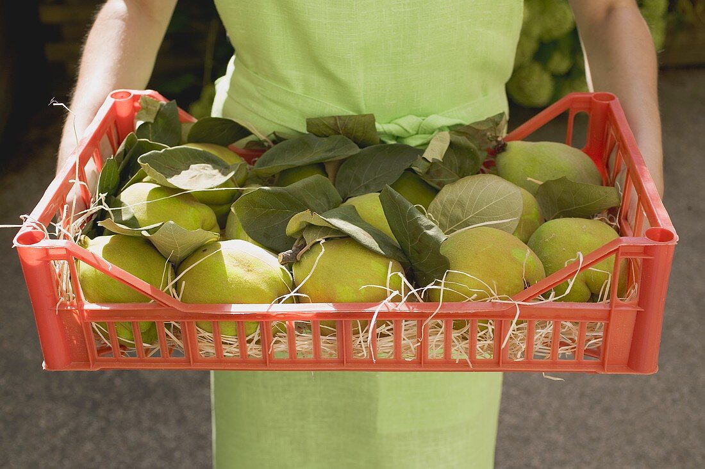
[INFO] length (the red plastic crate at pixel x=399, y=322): 49.7 cm
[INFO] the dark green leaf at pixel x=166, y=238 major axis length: 9.5 cm
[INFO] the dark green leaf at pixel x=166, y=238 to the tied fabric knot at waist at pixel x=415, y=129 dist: 32.8 cm
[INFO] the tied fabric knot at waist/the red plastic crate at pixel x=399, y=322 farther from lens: the tied fabric knot at waist
